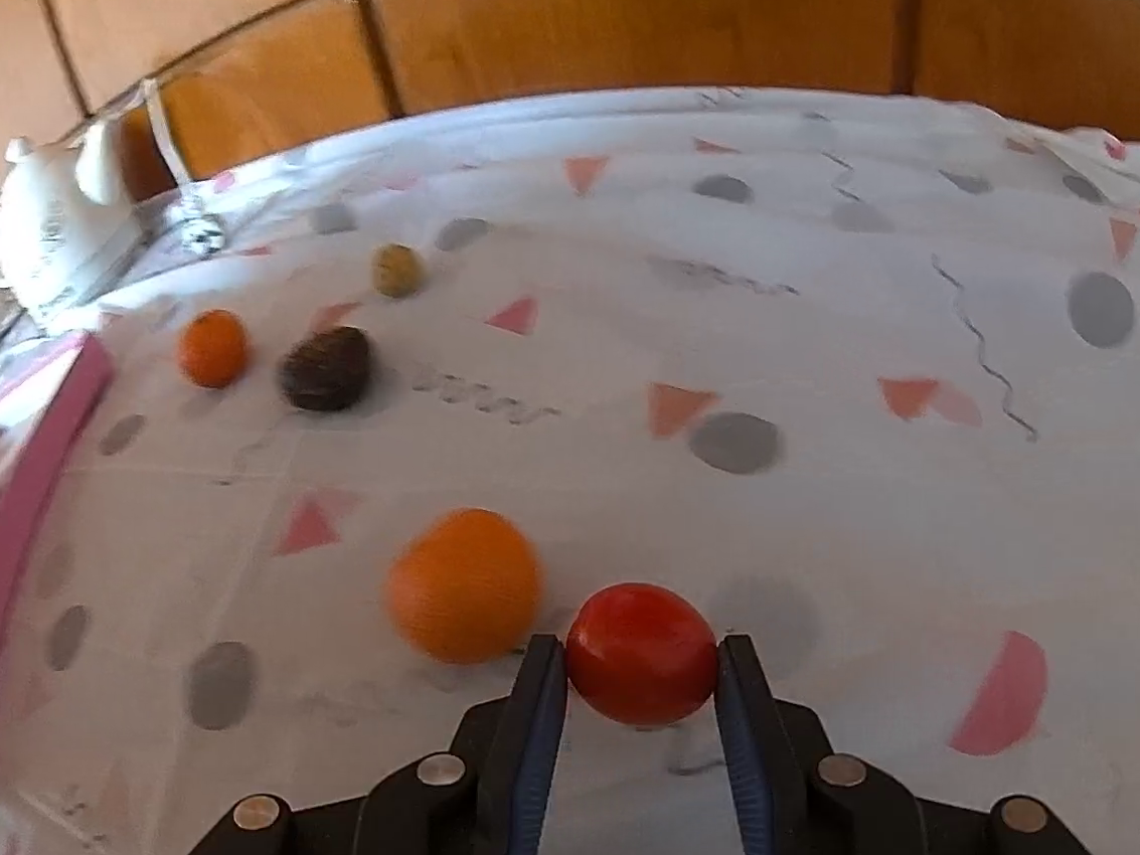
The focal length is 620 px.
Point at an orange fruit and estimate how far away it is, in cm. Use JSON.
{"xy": [464, 586], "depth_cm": 14.2}
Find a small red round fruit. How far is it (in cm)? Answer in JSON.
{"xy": [643, 655], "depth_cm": 11.2}
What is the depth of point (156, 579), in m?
0.18
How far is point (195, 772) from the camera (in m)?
0.14
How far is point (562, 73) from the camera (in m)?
0.37
